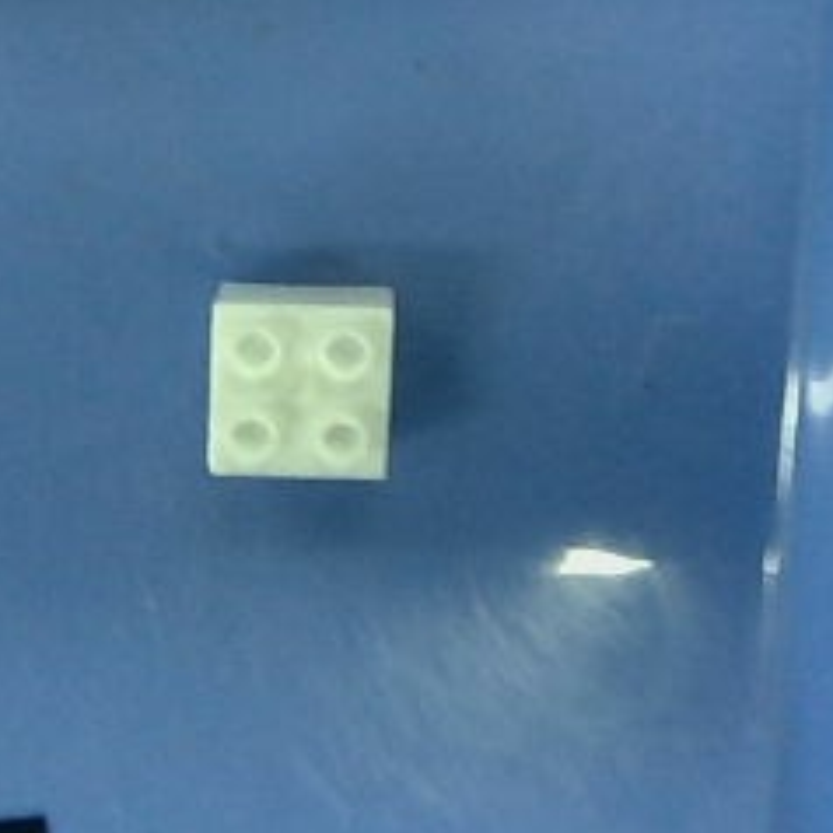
Tell me the width of the block in the real world. In centimetres, please.
Answer: 3.2
depth from camera for the block
In centimetres, please.
Answer: 29.4
